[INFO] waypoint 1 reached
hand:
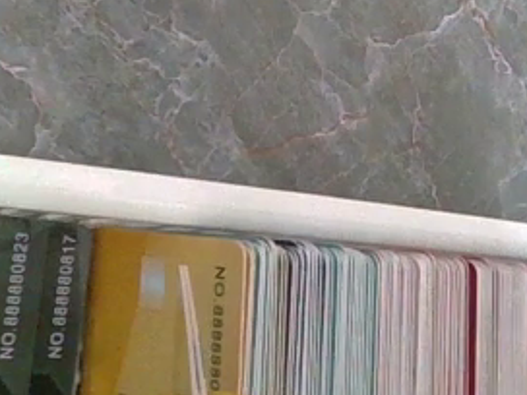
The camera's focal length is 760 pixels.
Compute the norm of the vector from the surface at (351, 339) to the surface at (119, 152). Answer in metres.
~0.074 meters
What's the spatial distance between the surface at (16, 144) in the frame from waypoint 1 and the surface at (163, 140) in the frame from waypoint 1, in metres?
~0.037 meters
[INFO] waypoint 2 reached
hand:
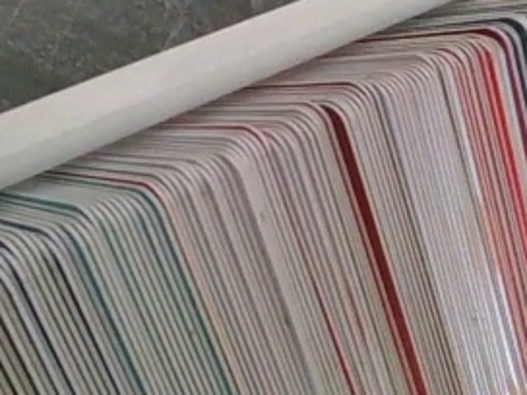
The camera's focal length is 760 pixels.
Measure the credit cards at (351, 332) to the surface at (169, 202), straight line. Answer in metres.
~0.031 meters
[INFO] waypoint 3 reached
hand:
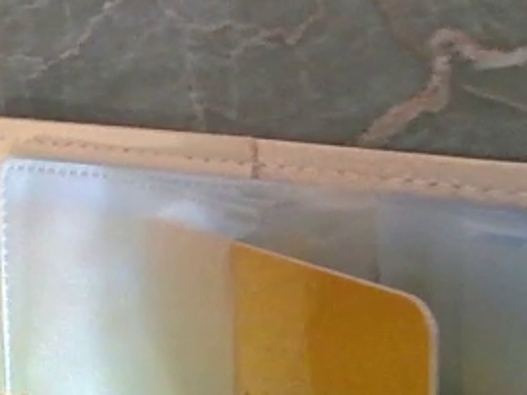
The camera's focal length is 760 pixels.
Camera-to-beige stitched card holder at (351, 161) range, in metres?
~0.098 meters
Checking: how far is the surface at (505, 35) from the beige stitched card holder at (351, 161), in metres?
~0.024 meters
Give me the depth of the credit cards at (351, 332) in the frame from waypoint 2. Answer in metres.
~0.098 meters
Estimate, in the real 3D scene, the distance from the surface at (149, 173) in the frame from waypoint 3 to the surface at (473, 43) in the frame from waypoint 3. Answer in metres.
~0.052 meters
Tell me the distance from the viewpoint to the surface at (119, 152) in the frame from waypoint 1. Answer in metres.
~0.183 meters
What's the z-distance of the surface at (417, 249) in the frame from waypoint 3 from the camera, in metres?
~0.095 meters
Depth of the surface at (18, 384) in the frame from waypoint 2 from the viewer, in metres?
~0.077 meters
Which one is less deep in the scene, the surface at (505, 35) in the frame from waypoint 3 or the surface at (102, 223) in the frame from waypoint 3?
the surface at (505, 35) in the frame from waypoint 3
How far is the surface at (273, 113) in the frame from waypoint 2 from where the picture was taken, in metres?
~0.093 meters
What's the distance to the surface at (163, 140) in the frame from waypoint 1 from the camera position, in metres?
~0.189 meters
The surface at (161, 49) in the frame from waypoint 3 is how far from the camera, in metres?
~0.113 meters
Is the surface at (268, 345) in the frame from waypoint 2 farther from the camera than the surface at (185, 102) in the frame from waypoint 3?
no
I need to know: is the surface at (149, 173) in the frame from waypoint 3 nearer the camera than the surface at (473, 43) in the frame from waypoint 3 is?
no
